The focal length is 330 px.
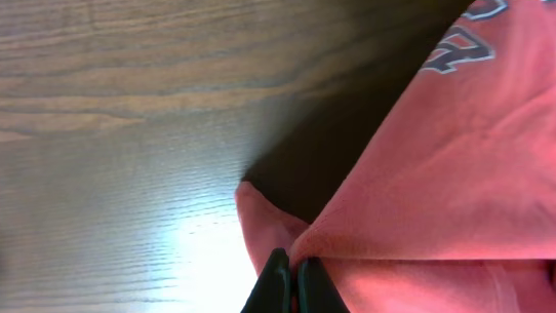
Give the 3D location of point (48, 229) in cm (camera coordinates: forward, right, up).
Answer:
(31.9, -21.4, -6.8)

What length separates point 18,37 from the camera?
293 millimetres

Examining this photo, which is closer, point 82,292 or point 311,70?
point 311,70

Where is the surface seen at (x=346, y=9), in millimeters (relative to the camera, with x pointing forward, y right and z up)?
(281, 59, 126)

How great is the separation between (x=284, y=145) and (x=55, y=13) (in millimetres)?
227

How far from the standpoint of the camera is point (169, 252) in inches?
12.56

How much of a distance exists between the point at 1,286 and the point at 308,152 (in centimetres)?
32.0

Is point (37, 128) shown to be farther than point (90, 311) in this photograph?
No

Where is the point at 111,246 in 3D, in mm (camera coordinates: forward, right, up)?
(320, -157, -85)

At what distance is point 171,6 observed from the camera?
285mm

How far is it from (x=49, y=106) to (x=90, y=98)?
38 mm

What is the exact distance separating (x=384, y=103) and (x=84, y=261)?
316mm

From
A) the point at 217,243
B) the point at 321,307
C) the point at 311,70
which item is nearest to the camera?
the point at 321,307

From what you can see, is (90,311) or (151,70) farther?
(90,311)

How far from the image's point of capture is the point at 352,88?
0.955 ft

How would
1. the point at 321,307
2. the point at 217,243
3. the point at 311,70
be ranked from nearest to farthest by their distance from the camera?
1. the point at 321,307
2. the point at 311,70
3. the point at 217,243

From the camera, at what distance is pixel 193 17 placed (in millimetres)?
286

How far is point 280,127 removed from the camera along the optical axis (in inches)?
11.74

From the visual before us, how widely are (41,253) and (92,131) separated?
0.130 meters

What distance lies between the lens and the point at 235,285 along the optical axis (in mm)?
322

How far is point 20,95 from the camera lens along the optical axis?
30.1cm

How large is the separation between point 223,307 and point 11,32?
1.019 ft

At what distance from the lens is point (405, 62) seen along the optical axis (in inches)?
11.26
